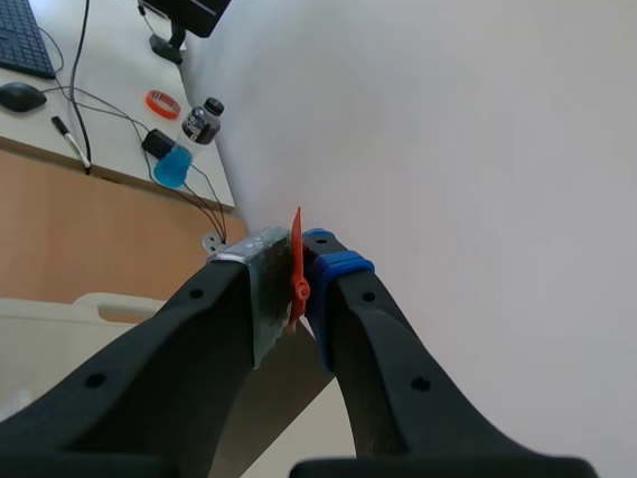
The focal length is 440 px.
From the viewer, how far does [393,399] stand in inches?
2.46

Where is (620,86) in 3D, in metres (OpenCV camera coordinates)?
(0.377, -0.190, 0.522)

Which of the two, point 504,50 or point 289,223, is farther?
point 289,223

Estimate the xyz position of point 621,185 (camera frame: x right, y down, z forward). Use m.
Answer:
(0.368, -0.065, 0.509)

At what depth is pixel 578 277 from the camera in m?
0.532

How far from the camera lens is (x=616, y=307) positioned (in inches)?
19.60

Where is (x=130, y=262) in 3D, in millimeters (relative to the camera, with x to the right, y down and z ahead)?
(-340, 42, 806)

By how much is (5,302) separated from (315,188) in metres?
0.617

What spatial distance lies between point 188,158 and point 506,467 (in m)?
1.010

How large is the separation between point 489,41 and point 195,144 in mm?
610

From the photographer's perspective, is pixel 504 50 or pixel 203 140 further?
pixel 203 140

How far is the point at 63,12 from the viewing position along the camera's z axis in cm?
116.9

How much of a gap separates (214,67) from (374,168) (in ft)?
2.592

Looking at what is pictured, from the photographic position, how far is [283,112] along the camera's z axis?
41.11 inches

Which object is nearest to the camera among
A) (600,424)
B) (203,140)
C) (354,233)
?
(600,424)

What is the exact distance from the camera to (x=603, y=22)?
0.545 m

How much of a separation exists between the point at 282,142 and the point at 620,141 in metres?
0.693

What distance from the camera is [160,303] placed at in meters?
0.507

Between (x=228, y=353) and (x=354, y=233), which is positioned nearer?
(x=228, y=353)

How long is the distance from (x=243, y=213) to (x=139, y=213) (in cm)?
27.6

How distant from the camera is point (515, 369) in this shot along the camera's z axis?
0.574 m

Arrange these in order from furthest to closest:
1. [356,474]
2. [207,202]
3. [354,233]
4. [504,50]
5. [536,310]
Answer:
1. [207,202]
2. [354,233]
3. [504,50]
4. [536,310]
5. [356,474]

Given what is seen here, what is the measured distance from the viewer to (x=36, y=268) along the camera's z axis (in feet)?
2.251
